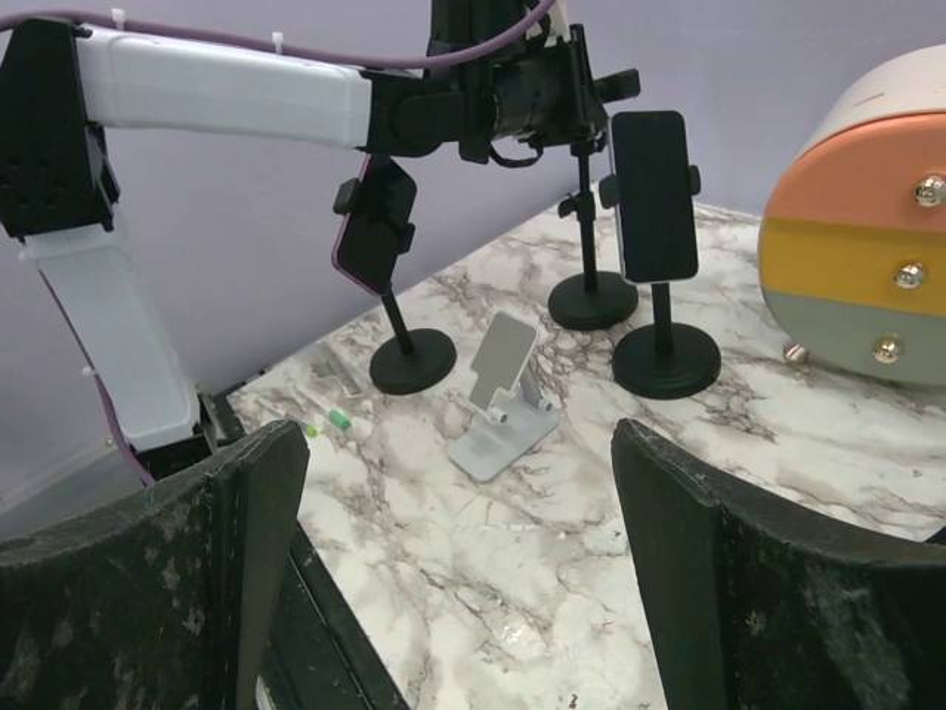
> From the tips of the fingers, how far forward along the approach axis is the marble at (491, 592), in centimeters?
The marble at (491, 592): 7.9 cm.
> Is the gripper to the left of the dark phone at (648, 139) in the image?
yes
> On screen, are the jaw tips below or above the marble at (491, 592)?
The jaw tips appear above the marble at (491, 592) in the image.
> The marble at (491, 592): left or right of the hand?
Going by the photo, right.
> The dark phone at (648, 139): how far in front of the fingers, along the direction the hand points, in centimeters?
Approximately 37.4 cm.
